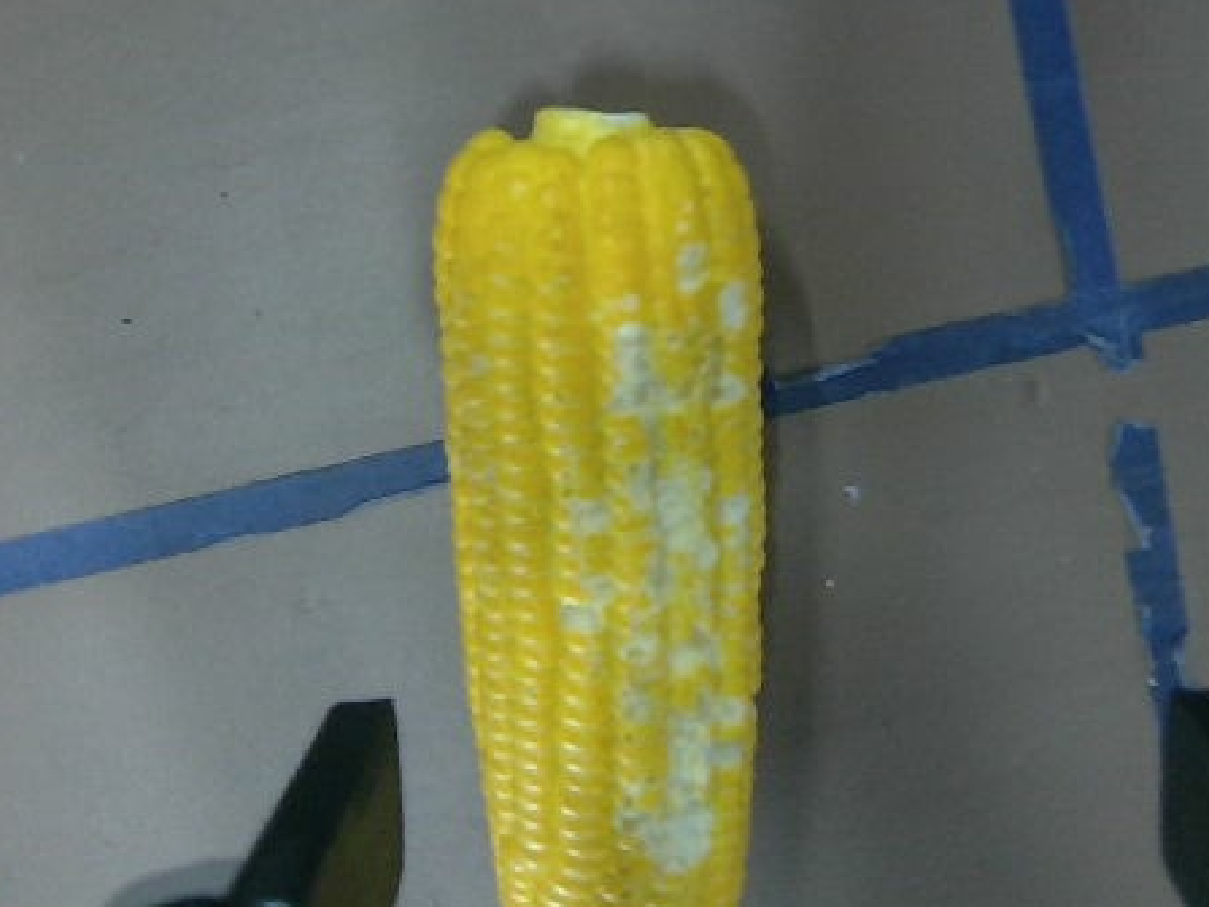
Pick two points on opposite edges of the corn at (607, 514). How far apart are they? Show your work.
True size ~ 5.0 cm
Edges: (455, 516), (762, 512)
Size in the image = sqrt((762 - 455)**2 + (516 - 512)**2) = 307 px
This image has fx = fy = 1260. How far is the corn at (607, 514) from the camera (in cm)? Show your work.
Depth = focal length * true size / size in the image = 1260 * 5.0 / 307 = 20.5 cm
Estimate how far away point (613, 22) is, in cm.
21.8
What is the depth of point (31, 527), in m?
0.234
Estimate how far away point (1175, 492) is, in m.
0.241
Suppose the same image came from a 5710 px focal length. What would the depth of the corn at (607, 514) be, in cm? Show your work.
Depth = focal length * true size / size in the image = 5710 * 5.0 / 307 = 93.0 cm
